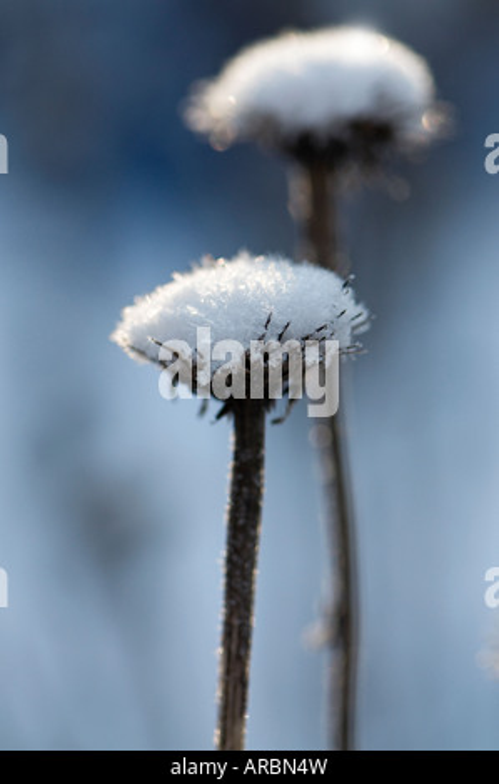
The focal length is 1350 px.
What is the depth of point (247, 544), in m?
0.14
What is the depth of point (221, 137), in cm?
23.4
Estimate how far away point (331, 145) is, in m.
0.22
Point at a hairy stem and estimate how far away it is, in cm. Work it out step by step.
Location: (334, 474)
Opposite edges: (314, 159), (349, 744)
Span in pixels = sqrt((349 - 314)**2 + (744 - 159)**2) = 586 px
Actual span ~ 9.3 cm
Distance from the camera = focal length * actual span / span in pixels = 1350 * 9.3 / 586 = 21.4 cm
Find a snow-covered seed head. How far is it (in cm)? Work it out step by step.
Location: (319, 94)
Opposite edges: (189, 104), (433, 90)
Span in pixels = sqrt((433 - 189)**2 + (104 - 90)**2) = 244 px
Actual span ~ 4.0 cm
Distance from the camera = focal length * actual span / span in pixels = 1350 * 4.0 / 244 = 22.1 cm
